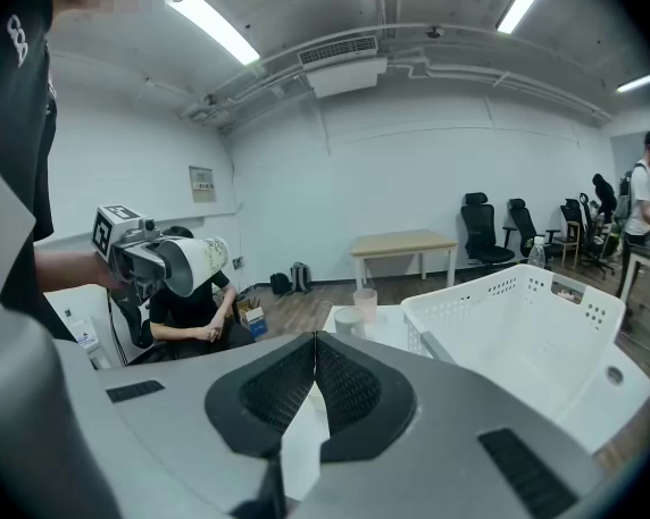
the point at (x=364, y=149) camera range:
2.13 m.
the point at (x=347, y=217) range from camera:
2.45 m.
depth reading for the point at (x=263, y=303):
2.51 m.
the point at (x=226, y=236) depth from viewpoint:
2.60 m.
